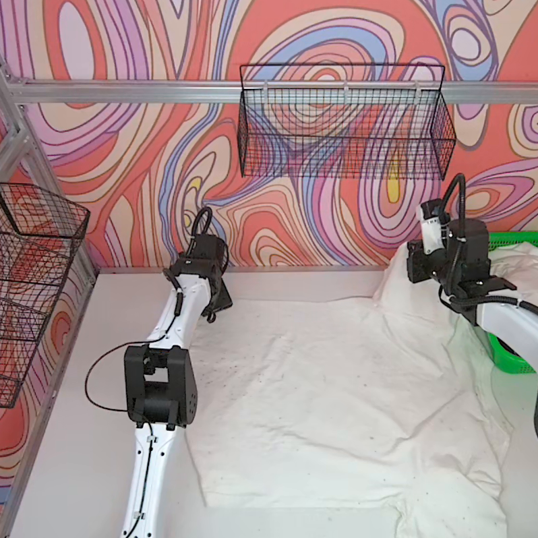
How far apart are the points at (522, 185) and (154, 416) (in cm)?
92.2
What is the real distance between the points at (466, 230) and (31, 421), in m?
0.917
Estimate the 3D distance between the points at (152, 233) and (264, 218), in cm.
27.7
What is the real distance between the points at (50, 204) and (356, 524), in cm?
76.9
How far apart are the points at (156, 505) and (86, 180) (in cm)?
73.2
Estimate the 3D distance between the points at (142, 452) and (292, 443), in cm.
30.5
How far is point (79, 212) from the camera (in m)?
0.875
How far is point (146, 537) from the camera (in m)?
0.677
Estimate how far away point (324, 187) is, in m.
1.118
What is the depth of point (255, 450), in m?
0.930
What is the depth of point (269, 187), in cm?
111.1
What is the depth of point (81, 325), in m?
1.145
